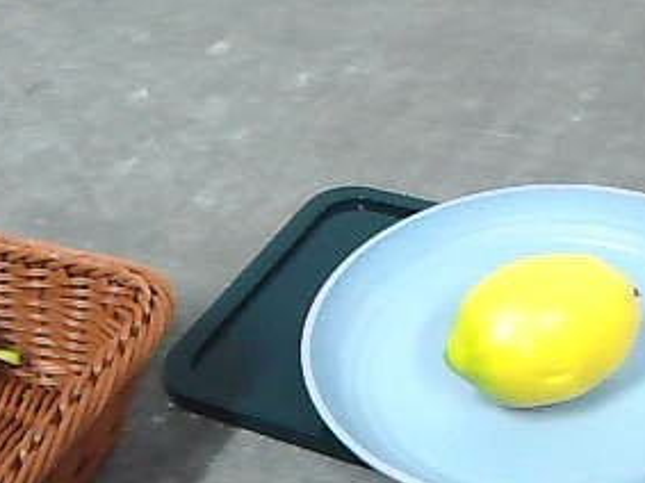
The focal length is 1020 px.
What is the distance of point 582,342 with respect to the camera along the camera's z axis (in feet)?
1.191

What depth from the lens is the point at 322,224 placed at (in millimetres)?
526

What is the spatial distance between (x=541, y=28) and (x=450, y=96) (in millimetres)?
97

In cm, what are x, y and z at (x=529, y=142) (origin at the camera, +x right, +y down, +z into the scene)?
(11.4, -5.5, 56.7)

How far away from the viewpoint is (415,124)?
23.57 inches

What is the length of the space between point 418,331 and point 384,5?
0.355 m

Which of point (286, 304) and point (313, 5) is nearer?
point (286, 304)

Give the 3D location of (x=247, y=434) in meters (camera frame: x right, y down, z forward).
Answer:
(-0.031, 0.080, 0.427)

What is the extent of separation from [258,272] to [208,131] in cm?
15.9

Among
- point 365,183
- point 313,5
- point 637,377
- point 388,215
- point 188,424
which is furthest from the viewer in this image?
point 313,5

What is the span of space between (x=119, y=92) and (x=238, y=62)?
7.6 centimetres

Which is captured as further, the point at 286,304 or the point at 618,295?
the point at 286,304

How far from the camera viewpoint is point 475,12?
0.702m

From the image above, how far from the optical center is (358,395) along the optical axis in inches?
16.20

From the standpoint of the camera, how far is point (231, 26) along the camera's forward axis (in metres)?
0.739

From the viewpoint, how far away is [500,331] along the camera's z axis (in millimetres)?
366

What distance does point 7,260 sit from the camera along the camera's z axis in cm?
44.8

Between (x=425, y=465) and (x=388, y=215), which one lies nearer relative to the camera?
(x=425, y=465)

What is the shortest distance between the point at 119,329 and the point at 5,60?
1.334 ft

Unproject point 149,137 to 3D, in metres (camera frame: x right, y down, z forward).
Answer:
(-0.100, -0.059, 0.633)

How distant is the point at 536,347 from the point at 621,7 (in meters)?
0.387

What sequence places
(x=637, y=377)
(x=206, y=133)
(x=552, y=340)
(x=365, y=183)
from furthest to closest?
(x=206, y=133) → (x=365, y=183) → (x=637, y=377) → (x=552, y=340)

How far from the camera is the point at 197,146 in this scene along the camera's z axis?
2.024ft
